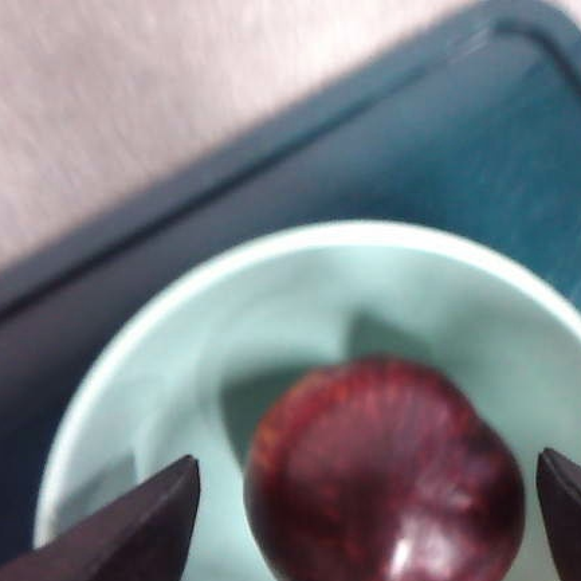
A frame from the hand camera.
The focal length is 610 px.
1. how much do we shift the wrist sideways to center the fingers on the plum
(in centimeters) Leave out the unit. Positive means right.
0.2
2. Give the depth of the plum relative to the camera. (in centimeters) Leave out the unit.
11.2
